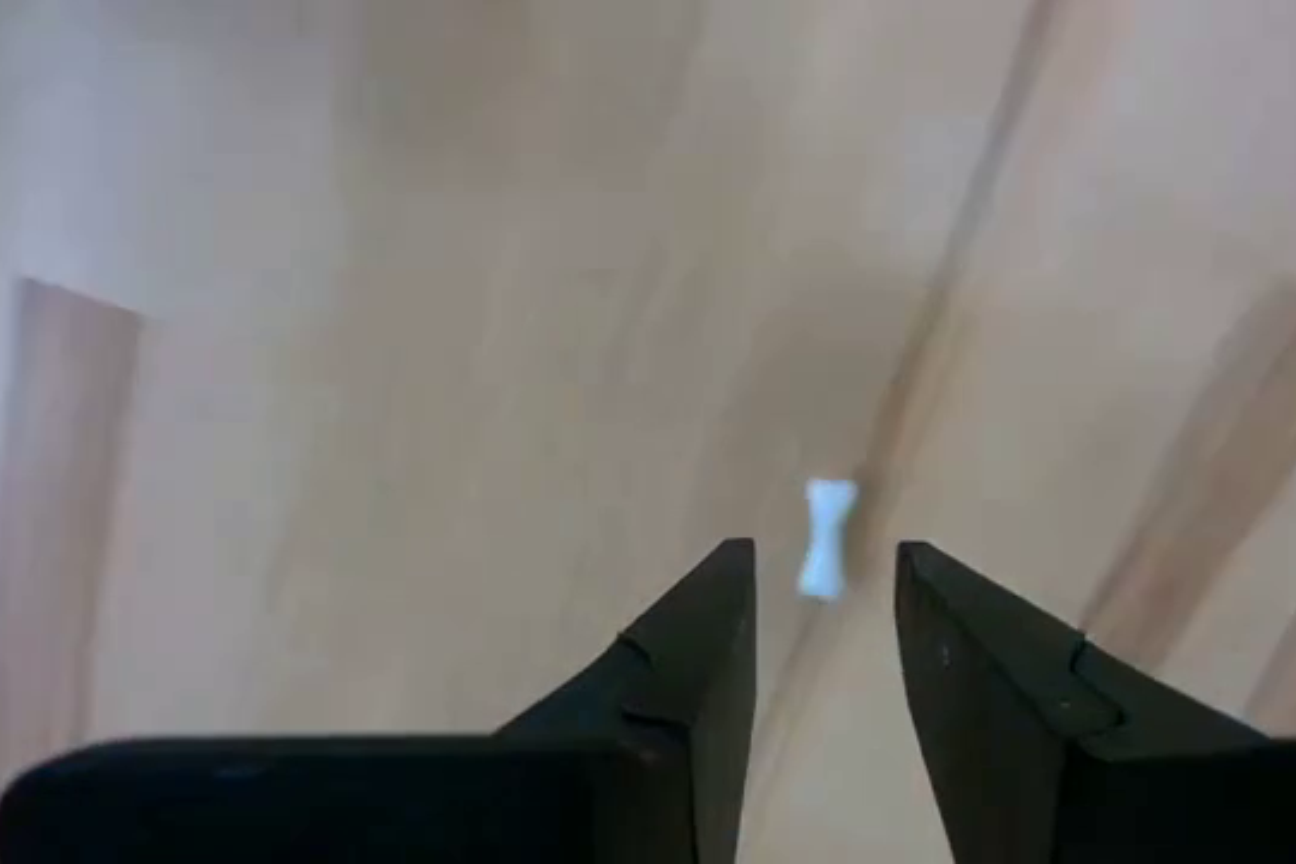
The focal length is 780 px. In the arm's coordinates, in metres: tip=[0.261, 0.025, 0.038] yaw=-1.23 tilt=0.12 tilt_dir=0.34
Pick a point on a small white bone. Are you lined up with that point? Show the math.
Small white bone: at (829, 493)
Spot straight below the gripper: (809, 479)
Offset right in the picture ≈ 0.004 m
Offset up in the picture ≈ -0.003 m
Picture right, in the arm's axes = (cos(yaw), sin(yaw)) = (cos(-1.23), sin(-1.23)) = (0.334, -0.942)
Picture up, in the arm's axes = (-sin(yaw), cos(yaw)) = (0.942, 0.334)
Move = offset right · picture right + offset up · picture up = 0.004 · (0.334, -0.942) + (-0.003) · (0.942, 0.334) = (-0.001, -0.005) m
New position = tip + move = (0.261, 0.025) + (-0.001, -0.005) = (0.260, 0.020) m
Length of the move = √((-0.001)² + (-0.005)²) = 0.005 m
Lined up (within 0.02 m)? 0.005 < 0.02, so yes
